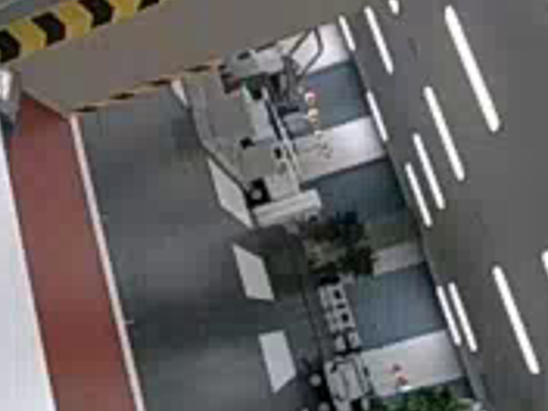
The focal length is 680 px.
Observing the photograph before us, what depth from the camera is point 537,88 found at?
5.171 metres

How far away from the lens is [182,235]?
16.346 feet

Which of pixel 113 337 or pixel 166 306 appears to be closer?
pixel 113 337

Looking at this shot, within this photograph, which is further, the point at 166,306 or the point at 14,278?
the point at 166,306

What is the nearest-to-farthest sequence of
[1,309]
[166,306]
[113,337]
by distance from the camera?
[1,309] < [113,337] < [166,306]

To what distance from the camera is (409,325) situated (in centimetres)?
1346.4

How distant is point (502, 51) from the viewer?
5627 mm

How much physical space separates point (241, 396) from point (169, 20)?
3.402 metres

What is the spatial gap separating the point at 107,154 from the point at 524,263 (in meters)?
4.972

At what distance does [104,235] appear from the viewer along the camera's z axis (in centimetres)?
337.2

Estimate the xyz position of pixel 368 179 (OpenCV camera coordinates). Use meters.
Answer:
(1.818, -0.538, 13.723)

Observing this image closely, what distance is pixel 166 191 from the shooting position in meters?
4.898

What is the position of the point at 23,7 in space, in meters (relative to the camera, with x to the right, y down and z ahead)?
(-0.906, -0.716, 2.319)

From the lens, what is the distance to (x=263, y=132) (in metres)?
8.856

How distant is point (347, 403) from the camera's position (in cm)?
934.2

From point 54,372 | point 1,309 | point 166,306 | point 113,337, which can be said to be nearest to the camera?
point 1,309

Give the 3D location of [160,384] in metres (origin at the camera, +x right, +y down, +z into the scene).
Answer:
(-0.594, 0.924, 3.494)

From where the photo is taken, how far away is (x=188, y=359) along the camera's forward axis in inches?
161.20

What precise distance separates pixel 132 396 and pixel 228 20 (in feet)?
5.668

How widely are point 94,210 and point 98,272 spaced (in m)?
0.357

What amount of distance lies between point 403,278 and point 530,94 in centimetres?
856.7

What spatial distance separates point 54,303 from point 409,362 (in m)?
11.689

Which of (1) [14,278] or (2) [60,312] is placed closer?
(1) [14,278]
